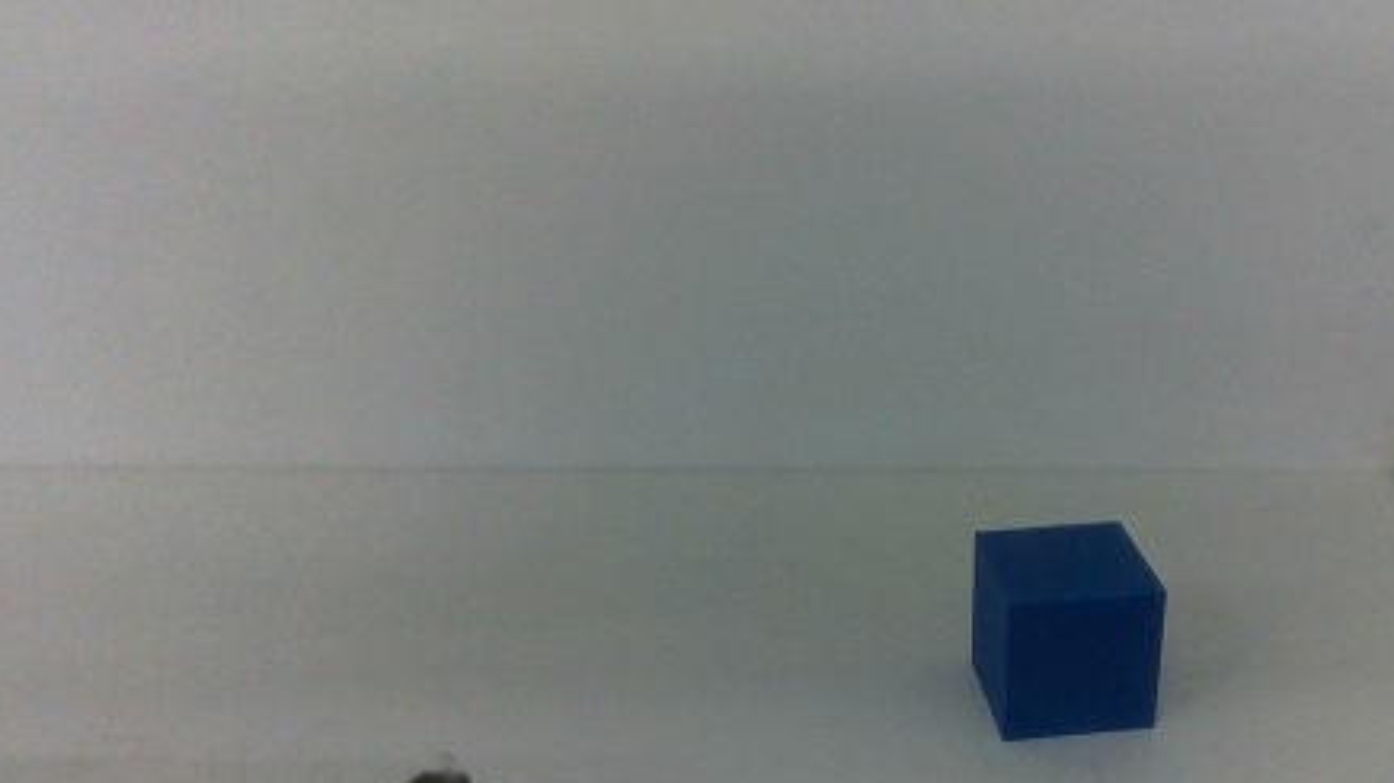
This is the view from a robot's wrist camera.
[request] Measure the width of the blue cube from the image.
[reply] around 60 mm
